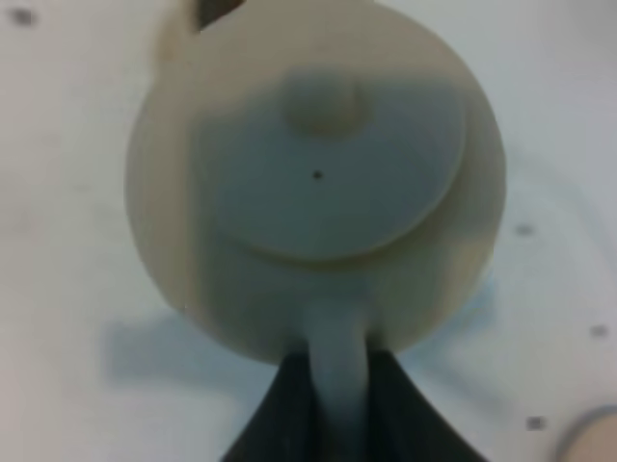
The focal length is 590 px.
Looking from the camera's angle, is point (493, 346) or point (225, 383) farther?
point (493, 346)

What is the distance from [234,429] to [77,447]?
0.069 m

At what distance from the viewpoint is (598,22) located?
0.422 m

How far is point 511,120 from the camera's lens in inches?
14.73

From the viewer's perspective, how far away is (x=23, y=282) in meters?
0.246

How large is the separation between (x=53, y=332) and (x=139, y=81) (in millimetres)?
123

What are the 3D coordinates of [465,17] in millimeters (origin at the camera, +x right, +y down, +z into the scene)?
(96, -135, 370)

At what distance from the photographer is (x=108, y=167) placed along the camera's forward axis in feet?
0.887

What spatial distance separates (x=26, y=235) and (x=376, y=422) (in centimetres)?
20.2

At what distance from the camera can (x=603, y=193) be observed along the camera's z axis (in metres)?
0.398

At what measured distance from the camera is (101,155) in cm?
27.0

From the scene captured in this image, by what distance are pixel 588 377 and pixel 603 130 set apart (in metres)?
0.167

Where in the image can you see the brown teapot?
[318, 184]

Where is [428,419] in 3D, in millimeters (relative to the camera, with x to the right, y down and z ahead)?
(18, 28, 89)

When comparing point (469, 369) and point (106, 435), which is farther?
point (469, 369)

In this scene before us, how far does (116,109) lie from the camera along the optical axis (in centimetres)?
27.7

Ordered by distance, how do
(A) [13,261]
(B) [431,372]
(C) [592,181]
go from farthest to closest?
(C) [592,181] → (B) [431,372] → (A) [13,261]

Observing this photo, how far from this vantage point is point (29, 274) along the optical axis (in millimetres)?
247
